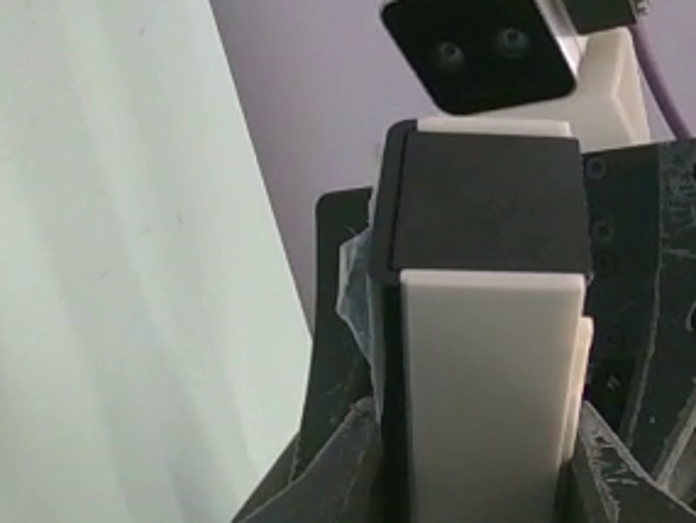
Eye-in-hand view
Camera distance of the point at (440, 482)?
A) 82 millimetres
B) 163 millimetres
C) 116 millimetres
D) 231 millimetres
C)
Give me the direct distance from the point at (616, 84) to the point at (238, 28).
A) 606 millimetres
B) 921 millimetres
A)
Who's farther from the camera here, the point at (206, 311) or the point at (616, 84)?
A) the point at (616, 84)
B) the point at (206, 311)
B)
